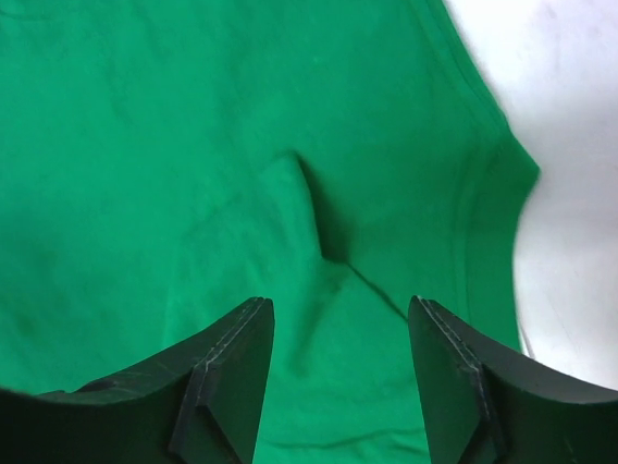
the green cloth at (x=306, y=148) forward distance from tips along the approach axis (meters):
0.071
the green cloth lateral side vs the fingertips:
left
